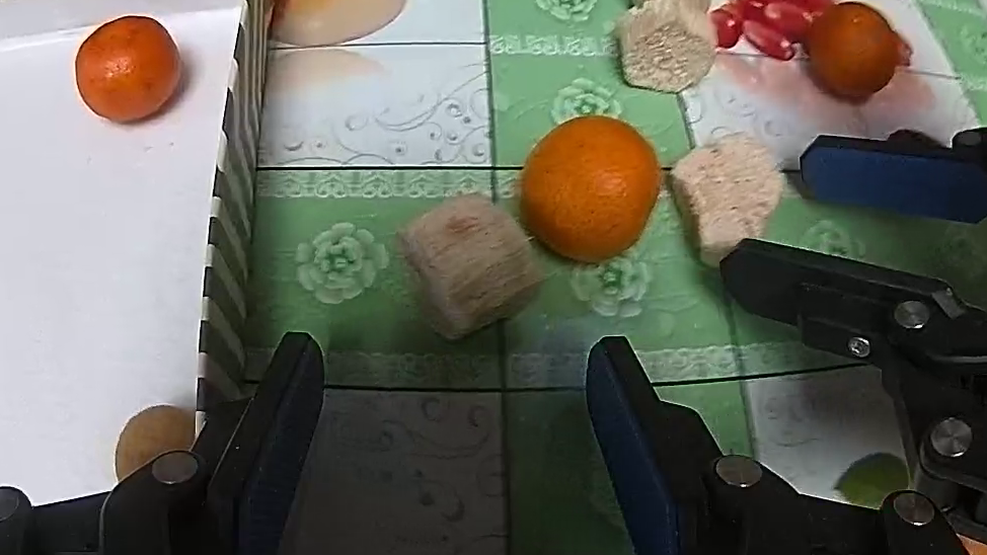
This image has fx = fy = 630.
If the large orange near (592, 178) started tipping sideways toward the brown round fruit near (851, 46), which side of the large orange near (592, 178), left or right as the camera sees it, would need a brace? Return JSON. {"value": "right"}
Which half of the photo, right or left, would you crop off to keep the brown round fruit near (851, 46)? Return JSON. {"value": "left"}
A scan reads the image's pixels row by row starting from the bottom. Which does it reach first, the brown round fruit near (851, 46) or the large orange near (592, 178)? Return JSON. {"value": "the large orange"}
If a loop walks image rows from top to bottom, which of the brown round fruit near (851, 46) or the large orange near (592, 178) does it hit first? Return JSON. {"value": "the brown round fruit"}
